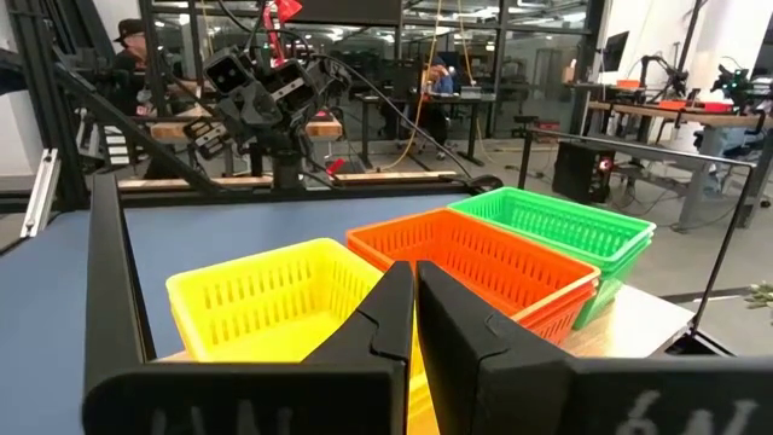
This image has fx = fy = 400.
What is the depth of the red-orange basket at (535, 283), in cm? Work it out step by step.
Physical size ~ 16.5 cm
Opposite edges: (380, 223), (580, 307)
Size in pixels = sqrt((580 - 380)**2 + (307 - 223)**2) = 217 px
Distance = focal length * physical size / size in pixels = 400 * 16.5 / 217 = 30.4 cm
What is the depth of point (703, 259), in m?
2.311
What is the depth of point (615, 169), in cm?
333.2
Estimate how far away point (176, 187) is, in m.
0.726
